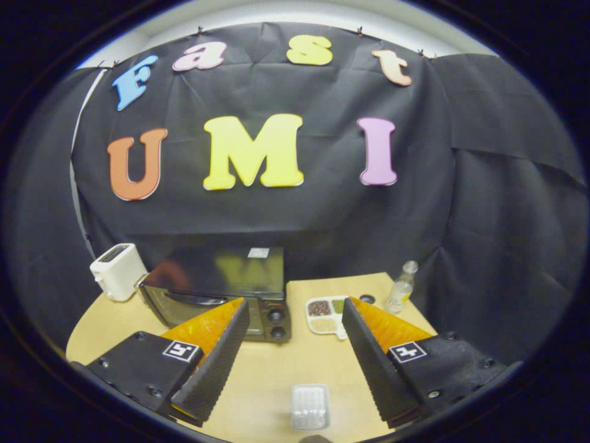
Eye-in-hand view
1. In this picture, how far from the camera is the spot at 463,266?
0.625 m.
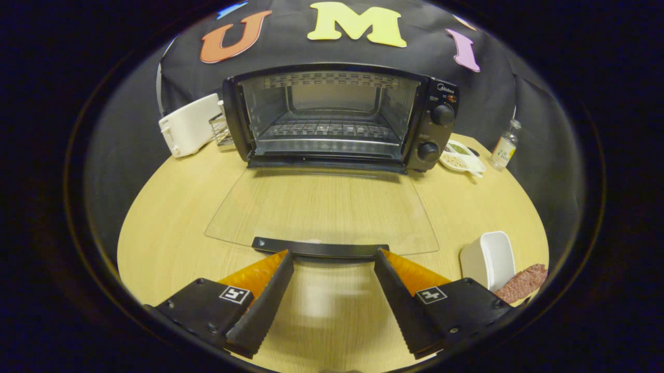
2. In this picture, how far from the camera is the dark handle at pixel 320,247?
0.165 m.
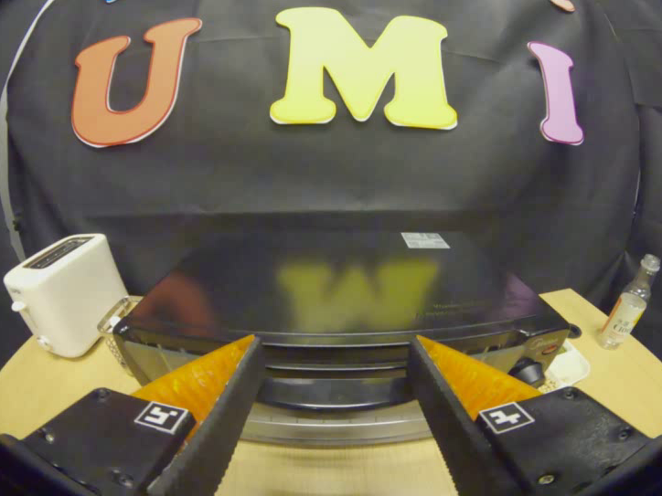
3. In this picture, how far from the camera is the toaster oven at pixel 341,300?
0.218 m.
